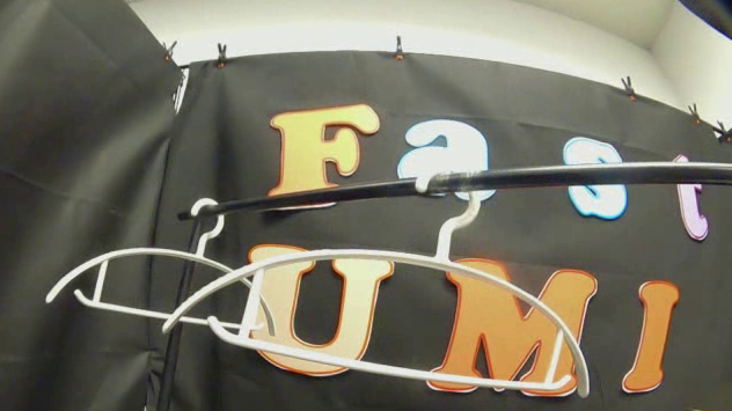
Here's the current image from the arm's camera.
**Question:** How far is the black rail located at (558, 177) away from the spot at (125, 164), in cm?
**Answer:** about 86.7 cm

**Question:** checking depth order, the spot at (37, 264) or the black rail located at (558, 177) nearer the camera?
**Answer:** the black rail located at (558, 177)

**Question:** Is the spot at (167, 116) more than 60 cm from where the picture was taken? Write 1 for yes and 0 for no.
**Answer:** 1

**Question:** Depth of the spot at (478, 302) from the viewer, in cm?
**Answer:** about 62.8 cm

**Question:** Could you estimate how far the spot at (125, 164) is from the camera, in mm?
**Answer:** about 747 mm

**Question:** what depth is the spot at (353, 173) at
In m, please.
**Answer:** about 0.807 m

